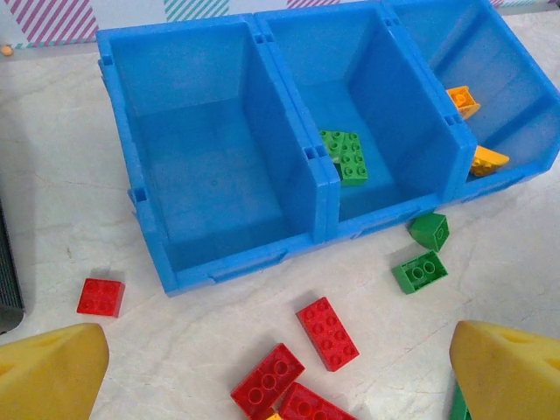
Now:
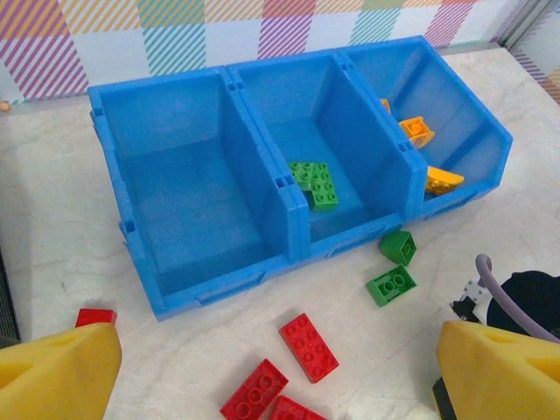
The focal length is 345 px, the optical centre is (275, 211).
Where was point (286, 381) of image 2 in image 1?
[302, 368]
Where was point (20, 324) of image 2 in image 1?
[23, 290]
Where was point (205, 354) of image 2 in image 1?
[217, 334]
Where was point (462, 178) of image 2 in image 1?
[507, 158]
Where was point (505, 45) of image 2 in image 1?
out of view
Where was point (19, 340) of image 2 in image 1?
[22, 308]
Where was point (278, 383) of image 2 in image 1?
[293, 370]
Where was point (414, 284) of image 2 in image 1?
[445, 273]
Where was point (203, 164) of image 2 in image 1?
[222, 126]
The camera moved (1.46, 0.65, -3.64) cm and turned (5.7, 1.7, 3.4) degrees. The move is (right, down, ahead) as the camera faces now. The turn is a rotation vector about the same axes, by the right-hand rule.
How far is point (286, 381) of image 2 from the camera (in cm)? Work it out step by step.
In image 1: (302, 368)
Lens distortion: small
Without the rotation = (302, 368) rotated by (-5.7, -1.7, -3.4) degrees = (304, 409)
Disparity in y = 409 - 381 = 28 px
Pixels from centre = 409 - 211 = 198 px
Depth = (focal length * move down - pixels from centre * move ahead) / disparity = (345 * 0.65 - 198 * (-3.64)) / 28 = (224.25 - (-720.72)) / 28 = 944.97 / 28 = 33.7 cm
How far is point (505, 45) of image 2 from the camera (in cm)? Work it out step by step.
In image 1: out of view, so can't triangulate
Depth by eye: about 77.1 cm
